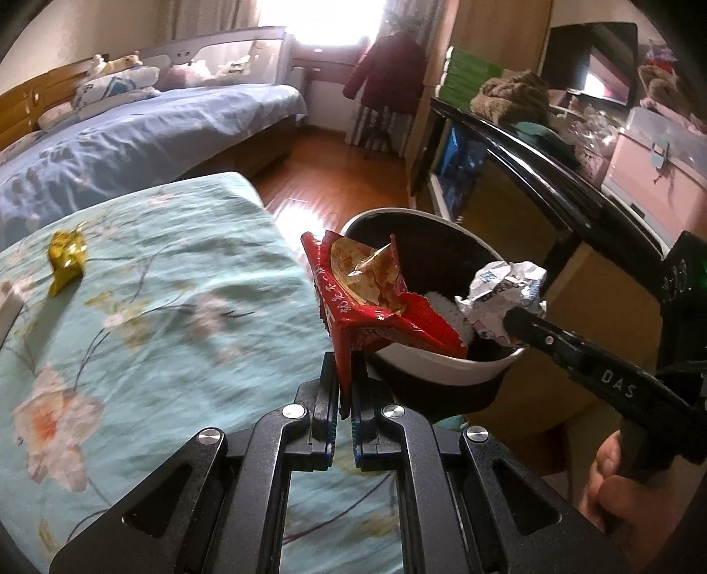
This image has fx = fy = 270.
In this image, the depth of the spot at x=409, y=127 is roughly 2.00 m.
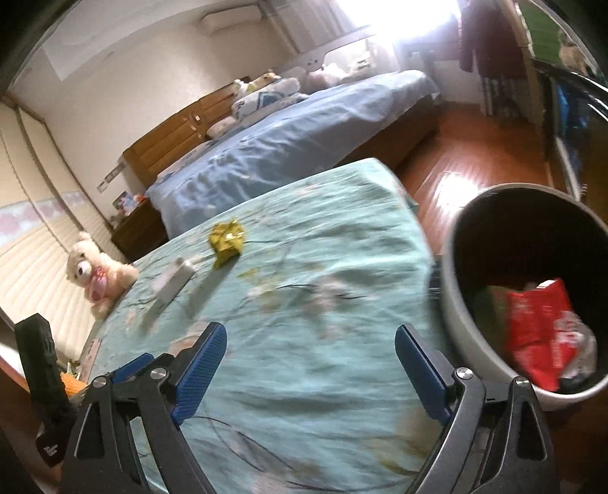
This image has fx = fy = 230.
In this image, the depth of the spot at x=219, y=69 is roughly 2.00 m.
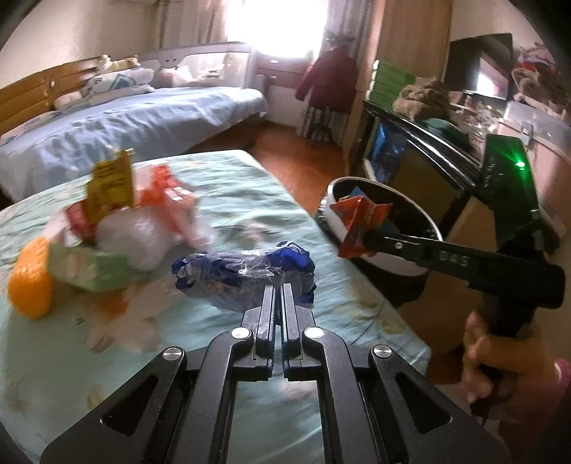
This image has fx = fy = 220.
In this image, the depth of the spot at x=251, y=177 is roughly 0.36 m.
